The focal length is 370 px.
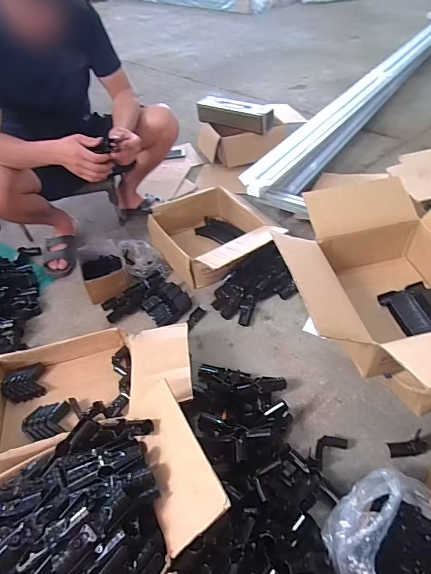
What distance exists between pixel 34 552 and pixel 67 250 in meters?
1.009

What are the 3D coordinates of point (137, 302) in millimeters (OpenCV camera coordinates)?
(-241, 49, 1162)

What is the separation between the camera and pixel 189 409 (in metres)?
0.872

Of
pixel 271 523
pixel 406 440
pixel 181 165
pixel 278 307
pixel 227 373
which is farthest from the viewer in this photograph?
pixel 181 165

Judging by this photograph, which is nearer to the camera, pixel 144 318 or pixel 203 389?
pixel 203 389

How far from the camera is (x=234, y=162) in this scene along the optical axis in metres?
1.712

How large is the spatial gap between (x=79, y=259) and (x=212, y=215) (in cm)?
50.5

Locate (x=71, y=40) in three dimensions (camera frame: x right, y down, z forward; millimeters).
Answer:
(-426, -730, 1109)

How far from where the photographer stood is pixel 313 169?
146.9 centimetres

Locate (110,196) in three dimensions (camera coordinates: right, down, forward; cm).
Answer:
(-39.2, -34.1, 140.3)

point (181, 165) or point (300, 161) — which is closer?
point (300, 161)

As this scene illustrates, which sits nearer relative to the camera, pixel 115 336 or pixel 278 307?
pixel 115 336

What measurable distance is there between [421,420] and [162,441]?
58.8 centimetres

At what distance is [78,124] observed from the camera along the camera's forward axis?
129.8 centimetres

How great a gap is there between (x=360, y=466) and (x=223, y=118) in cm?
146.2

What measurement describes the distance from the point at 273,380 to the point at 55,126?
1.073 m

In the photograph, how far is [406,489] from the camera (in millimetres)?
659

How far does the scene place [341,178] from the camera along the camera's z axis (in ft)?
4.531

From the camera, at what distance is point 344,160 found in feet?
5.762

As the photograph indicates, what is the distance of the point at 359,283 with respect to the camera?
958mm

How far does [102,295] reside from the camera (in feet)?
3.840

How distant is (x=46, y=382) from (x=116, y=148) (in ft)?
2.097

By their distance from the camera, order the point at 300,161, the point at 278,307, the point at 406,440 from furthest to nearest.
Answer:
the point at 300,161
the point at 278,307
the point at 406,440
